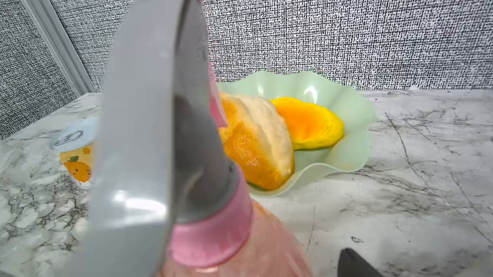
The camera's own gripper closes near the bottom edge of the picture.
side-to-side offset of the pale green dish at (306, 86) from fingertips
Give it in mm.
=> 94 mm to the right
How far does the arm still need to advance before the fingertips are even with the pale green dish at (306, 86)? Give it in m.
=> 0.250 m
